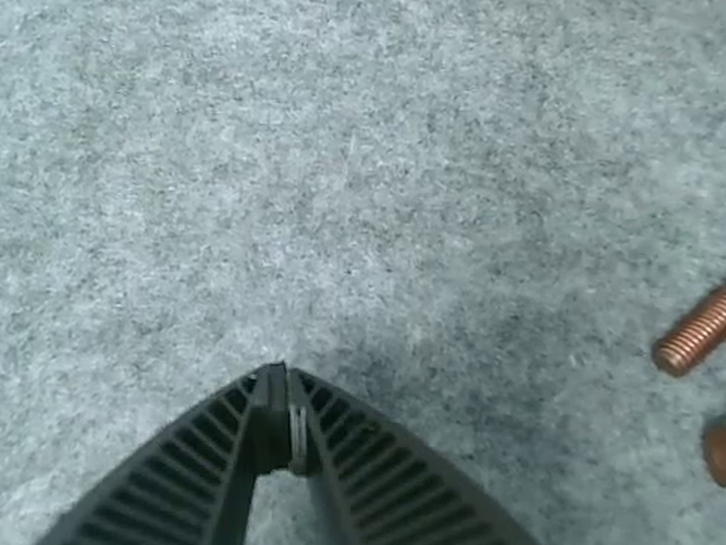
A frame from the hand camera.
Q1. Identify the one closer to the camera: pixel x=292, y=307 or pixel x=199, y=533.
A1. pixel x=199, y=533

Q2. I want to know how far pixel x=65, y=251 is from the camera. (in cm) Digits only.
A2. 16.8

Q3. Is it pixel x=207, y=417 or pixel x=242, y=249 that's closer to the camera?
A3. pixel x=207, y=417

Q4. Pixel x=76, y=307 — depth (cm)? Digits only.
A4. 16.4

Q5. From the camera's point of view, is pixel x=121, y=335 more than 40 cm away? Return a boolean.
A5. false

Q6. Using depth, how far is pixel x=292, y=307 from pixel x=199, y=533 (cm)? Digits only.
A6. 8.4

